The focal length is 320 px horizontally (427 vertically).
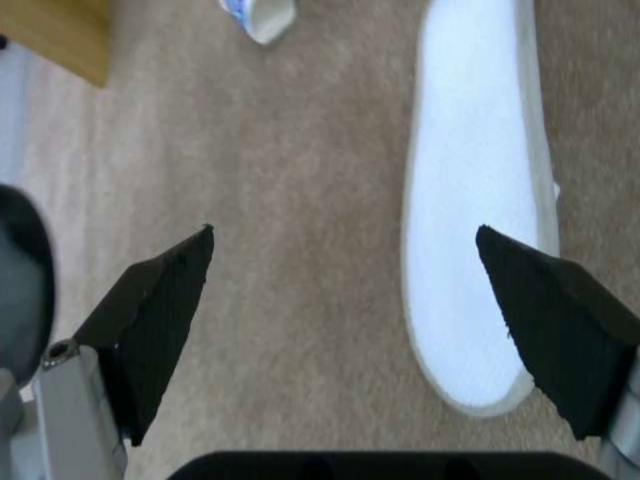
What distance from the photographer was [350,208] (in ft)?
0.97

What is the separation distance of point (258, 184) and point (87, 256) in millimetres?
470

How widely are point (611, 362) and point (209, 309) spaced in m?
0.39

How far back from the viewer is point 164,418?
1.392 ft

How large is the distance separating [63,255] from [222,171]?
537 mm

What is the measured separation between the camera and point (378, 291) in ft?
0.89

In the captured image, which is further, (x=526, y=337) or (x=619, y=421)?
(x=526, y=337)

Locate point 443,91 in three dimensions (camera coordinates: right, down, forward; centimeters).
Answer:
(8.7, -7.8, 22.4)

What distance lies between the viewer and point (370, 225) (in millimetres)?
283

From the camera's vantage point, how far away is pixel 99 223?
612mm

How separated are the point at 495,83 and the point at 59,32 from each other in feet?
2.71

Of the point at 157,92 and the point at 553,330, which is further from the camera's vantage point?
the point at 157,92

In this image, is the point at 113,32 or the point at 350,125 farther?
the point at 113,32

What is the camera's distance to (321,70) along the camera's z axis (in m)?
0.34

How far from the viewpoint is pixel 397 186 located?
27.2 centimetres

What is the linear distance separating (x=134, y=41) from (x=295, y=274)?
543 mm

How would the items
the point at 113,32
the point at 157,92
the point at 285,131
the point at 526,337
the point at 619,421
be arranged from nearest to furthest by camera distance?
the point at 619,421
the point at 526,337
the point at 285,131
the point at 157,92
the point at 113,32

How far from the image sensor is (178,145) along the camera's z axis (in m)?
0.48

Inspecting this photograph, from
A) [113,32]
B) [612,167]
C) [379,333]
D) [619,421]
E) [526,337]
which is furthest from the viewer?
[113,32]

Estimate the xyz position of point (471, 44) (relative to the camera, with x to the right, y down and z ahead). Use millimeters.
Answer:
(101, -98, 212)

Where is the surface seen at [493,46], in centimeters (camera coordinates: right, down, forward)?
(11.1, -9.2, 20.2)

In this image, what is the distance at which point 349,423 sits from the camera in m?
0.27

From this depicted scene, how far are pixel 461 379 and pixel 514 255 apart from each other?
122 mm
